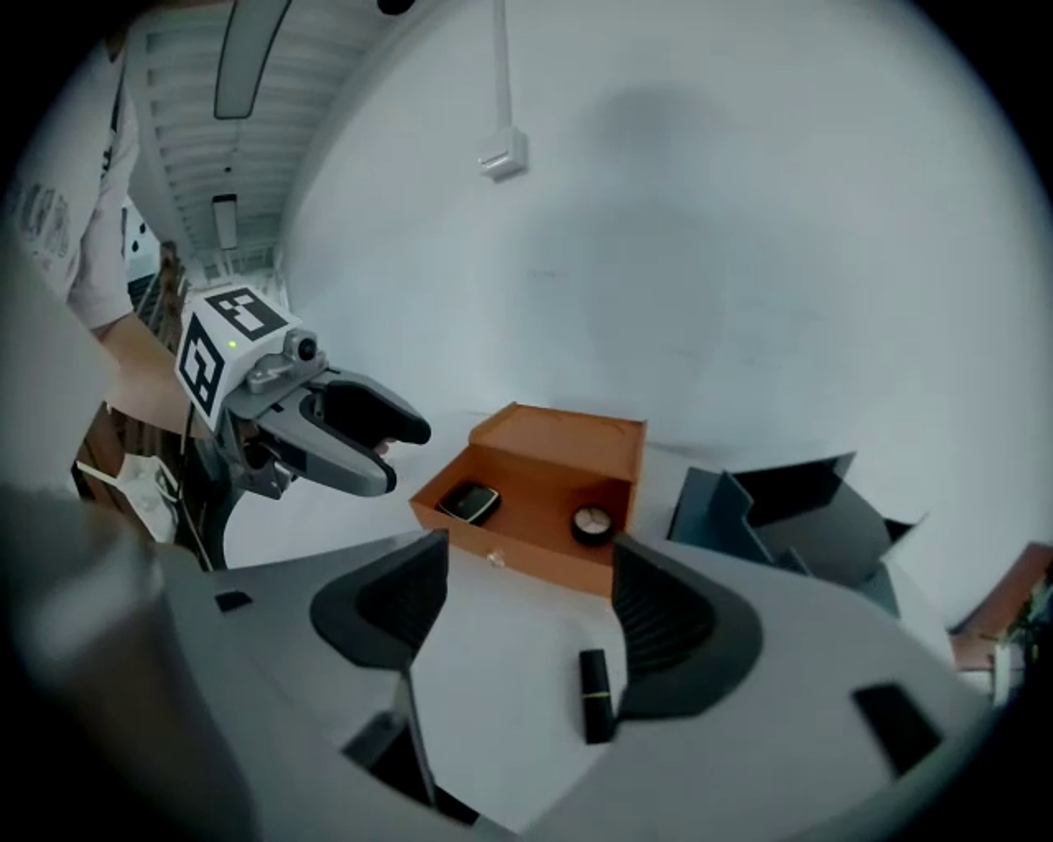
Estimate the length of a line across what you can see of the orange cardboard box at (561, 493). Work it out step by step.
Real span ≈ 25.0 cm
Endpoints: (448, 465), (631, 511)
Span in the image = √((631 - 448)² + (511 - 465)²) = 189 px
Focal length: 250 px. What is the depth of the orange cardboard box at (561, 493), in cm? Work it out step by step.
Distance = focal length × real span / span in the image = 250 × 25.0 / 189 = 33.1 cm
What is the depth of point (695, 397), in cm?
37.1
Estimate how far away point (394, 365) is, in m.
0.885
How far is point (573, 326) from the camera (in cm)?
44.9
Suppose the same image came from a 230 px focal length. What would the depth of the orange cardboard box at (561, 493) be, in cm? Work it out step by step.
Distance = focal length × real span / span in the image = 230 × 25.0 / 189 = 30.4 cm
